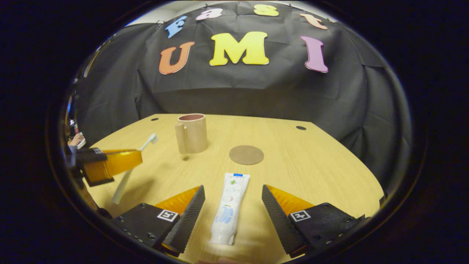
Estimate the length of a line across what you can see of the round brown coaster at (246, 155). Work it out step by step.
Physical span ≈ 9.2 cm
Opposite edges: (229, 155), (263, 155)
Span in the image = 263 − 229 = 34 px
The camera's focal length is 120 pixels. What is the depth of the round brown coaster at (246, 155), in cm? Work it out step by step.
Depth = focal length × physical span ÷ span in the image = 120 × 9.2 ÷ 34 = 32.5 cm
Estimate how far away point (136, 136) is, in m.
0.389
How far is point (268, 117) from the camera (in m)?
0.669
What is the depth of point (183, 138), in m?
0.255
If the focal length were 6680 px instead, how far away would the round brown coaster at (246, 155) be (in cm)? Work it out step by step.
Depth = focal length × physical span ÷ span in the image = 6680 × 9.2 ÷ 34 = 1807.5 cm
